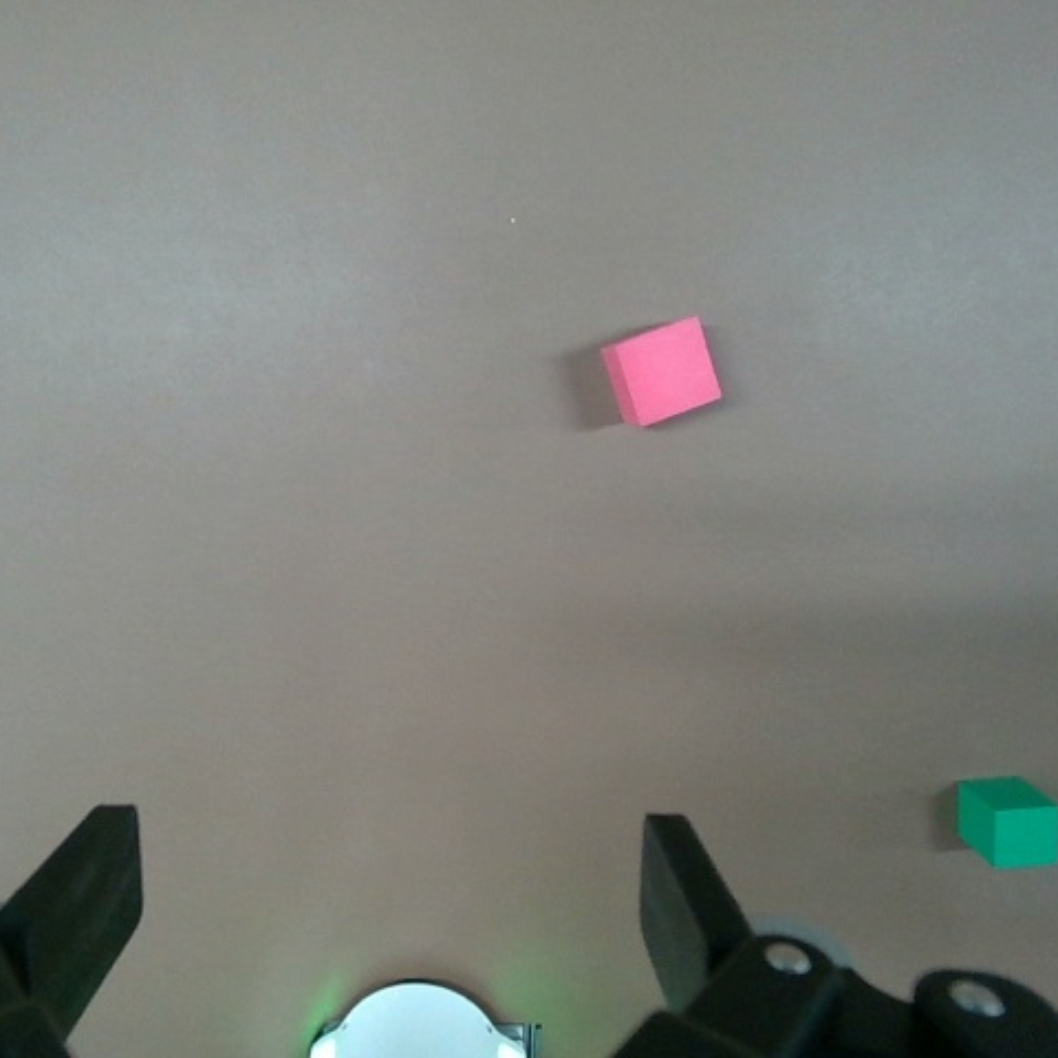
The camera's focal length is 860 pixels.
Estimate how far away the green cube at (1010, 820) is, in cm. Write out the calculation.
Physical size ≈ 7.0 cm
Edge pixels: (1010, 776), (1010, 867)
Apparent size = 867 − 776 = 91 px
Depth = focal length × physical size ÷ apparent size = 860 × 7.0 ÷ 91 = 66.2 cm
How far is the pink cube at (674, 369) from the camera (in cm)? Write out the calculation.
Physical size ≈ 6.8 cm
Edge pixels: (615, 389), (711, 357)
Apparent size = √((711 − 615)² + (389 − 357)²) = 101 px
Depth = focal length × physical size ÷ apparent size = 860 × 6.8 ÷ 101 = 57.9 cm
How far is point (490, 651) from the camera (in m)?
0.683
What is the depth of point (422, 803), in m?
0.708
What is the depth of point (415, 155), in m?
0.617
